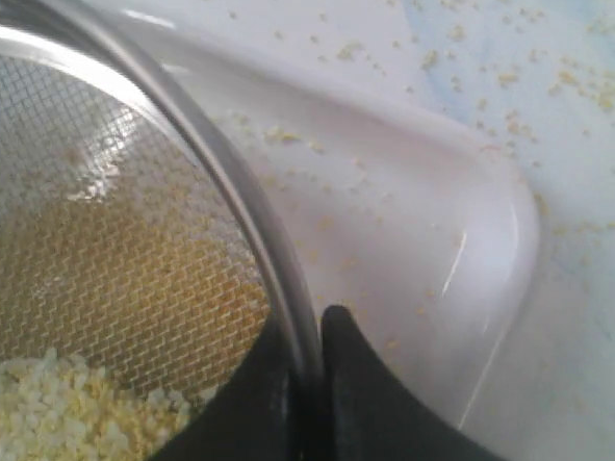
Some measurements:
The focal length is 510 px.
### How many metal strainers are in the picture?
There is one metal strainer.

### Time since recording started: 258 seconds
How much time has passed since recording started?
258 seconds have passed since recording started.

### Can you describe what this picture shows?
A close view shows a metal mesh strainer holding pale yellow crumbly bits over a white tray, with crumbs scattered around and dark gripper tips at the bottom edge.

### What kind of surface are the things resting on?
A pale surface scattered with yellowish crumbs.

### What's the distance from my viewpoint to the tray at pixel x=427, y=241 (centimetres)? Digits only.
14.4

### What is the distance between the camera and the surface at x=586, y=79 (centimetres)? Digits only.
13.9

